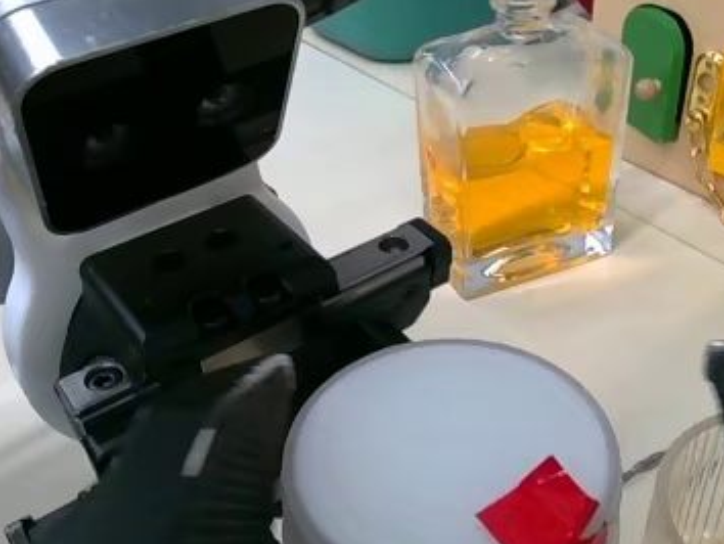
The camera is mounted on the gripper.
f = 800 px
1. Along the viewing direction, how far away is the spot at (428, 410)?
Its depth is about 10 cm.
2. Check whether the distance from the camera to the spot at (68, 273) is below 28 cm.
Yes
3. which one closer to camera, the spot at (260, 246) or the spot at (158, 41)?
The spot at (158, 41) sits closer.
